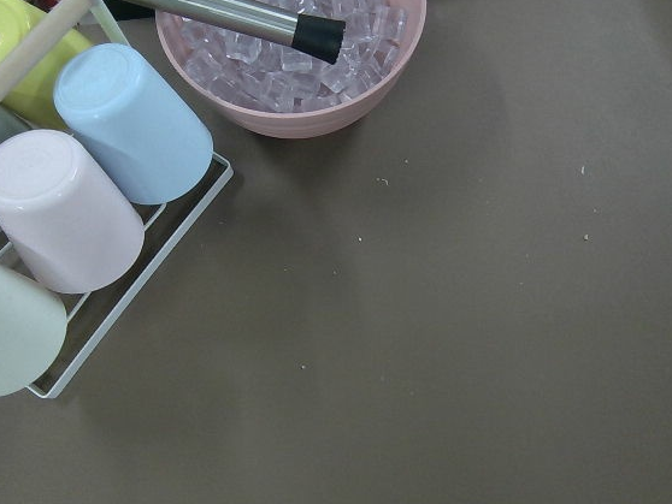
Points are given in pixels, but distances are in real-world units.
Operator: dist the spot at pixel x=94, y=205 to the spot at pixel x=96, y=188? Roughly is fine.
Robot: 1 cm.
Operator: dist the spot at pixel x=264, y=86 to the spot at pixel x=371, y=28?
Options: 10 cm | 5 cm | 2 cm | 22 cm
Robot: 10 cm
Operator: dist the spot at pixel x=436, y=134 to the spot at pixel x=579, y=225?
Options: 14 cm | 24 cm
Robot: 14 cm
Operator: What's the depth of the spot at pixel x=94, y=205 in this frame?
Options: 32 cm | 20 cm
Robot: 32 cm
Operator: Say the depth of the spot at pixel x=264, y=86.
Options: 83 cm | 44 cm
Robot: 44 cm
Operator: Please tell me the depth of the spot at pixel x=579, y=225 as seen from the camera.
Options: 45 cm | 21 cm | 10 cm | 5 cm
Robot: 45 cm
Operator: Estimate how far from the lens the spot at pixel x=436, y=134 is.
Options: 102 cm | 70 cm | 48 cm
Robot: 48 cm
